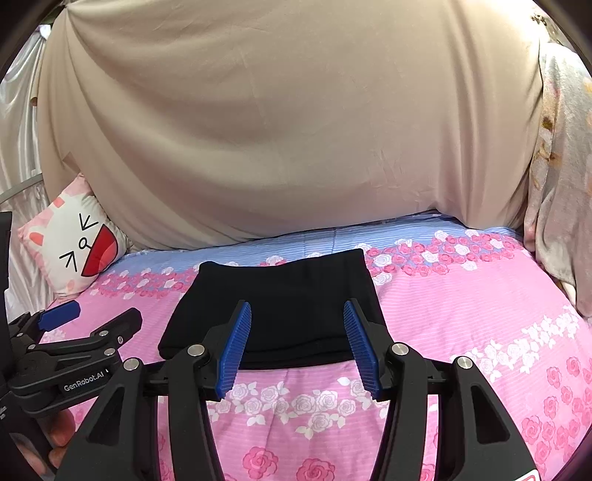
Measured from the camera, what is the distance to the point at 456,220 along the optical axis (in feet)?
1.564

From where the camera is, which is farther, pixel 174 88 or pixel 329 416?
pixel 174 88

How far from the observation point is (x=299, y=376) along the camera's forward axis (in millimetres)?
244

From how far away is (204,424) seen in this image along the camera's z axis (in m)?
0.046

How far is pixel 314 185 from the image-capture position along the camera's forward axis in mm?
409

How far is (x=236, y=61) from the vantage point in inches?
10.88

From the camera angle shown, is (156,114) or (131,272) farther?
(131,272)

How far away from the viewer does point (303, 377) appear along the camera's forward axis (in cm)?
24.2

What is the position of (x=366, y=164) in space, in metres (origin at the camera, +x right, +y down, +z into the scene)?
(0.125, -0.152, 0.381)

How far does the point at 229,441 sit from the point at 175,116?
1.685 feet

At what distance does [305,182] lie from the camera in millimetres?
405

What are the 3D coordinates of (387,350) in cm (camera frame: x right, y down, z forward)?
(3.4, 3.8, 7.6)

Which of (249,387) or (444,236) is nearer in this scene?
(249,387)

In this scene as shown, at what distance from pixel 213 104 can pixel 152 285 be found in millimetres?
428

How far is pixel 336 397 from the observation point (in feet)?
0.691

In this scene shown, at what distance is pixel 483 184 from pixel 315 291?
0.438 metres

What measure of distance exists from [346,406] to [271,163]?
384mm
